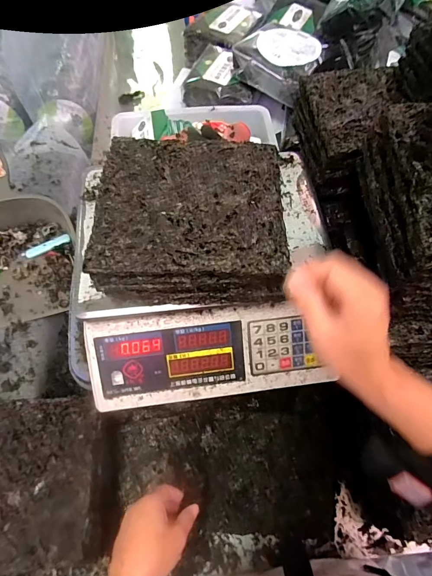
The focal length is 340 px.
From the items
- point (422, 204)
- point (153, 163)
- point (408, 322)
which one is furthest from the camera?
point (408, 322)

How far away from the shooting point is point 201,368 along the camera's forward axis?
437mm

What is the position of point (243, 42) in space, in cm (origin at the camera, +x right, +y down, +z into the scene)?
(6.4, -57.9, 80.3)

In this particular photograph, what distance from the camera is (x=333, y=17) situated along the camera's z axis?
0.811 metres

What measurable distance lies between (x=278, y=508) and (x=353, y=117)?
59.6 centimetres

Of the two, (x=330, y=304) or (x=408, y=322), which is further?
(x=408, y=322)

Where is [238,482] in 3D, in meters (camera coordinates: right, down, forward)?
(0.036, 0.306, 0.535)

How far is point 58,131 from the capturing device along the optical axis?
2.622ft

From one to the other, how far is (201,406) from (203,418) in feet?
0.065

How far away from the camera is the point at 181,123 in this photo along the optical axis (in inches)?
29.45

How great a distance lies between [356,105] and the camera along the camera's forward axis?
1.614 feet

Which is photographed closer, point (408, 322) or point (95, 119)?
point (408, 322)

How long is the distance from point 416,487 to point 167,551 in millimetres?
247

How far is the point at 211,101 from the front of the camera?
33.85 inches

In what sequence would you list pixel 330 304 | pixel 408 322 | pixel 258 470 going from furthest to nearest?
pixel 258 470 > pixel 408 322 > pixel 330 304

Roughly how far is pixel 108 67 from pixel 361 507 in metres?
1.290

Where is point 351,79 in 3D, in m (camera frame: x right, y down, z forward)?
(0.211, -0.323, 0.528)

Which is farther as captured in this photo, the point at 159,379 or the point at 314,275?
the point at 159,379

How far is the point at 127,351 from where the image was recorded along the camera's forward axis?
424mm

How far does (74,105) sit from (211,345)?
0.805m

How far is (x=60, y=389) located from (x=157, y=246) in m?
0.362

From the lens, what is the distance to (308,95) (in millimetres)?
512

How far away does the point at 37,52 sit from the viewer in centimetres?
91.0
